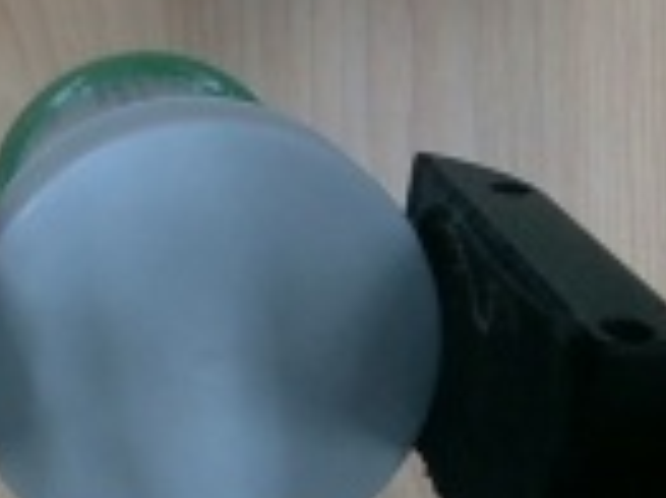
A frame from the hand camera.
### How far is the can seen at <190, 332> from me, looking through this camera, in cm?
It's 8.9 centimetres away.

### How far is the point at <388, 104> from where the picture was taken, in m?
That's 0.320 metres.

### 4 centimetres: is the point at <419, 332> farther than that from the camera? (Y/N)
Y

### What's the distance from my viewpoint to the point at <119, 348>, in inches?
About 3.5 inches from the camera.

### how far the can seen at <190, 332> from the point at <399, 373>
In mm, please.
Best guess: 18 millimetres.

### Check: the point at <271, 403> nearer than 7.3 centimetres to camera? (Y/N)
N

